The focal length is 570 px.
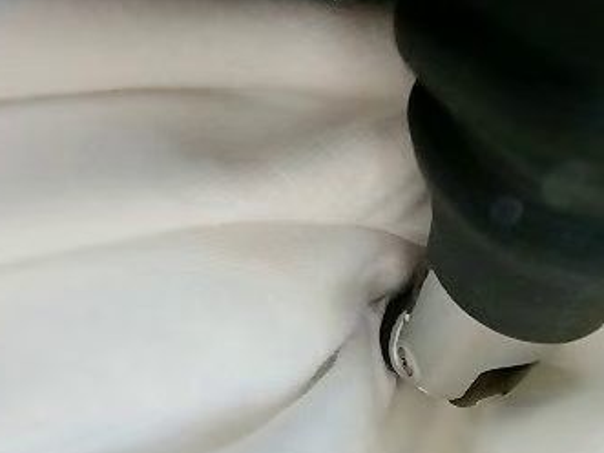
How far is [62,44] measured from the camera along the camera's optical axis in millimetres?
84

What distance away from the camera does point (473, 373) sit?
84 mm

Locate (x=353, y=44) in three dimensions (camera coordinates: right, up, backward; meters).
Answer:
(0.007, 0.022, -0.075)

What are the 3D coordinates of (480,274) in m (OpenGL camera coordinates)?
(0.024, -0.006, -0.075)

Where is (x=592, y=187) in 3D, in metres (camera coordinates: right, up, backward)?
(0.029, 0.004, -0.057)

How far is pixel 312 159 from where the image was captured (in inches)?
2.94

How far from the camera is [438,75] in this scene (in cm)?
6.2

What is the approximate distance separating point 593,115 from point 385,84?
1.10 inches

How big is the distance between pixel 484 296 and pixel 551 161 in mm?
24

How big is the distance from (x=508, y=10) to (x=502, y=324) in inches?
1.48

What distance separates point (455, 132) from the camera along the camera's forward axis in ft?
0.226

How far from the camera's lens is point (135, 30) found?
8.1cm

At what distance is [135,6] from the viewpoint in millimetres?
80

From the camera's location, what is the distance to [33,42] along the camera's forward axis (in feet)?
0.280

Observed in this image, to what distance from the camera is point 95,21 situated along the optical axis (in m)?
0.082
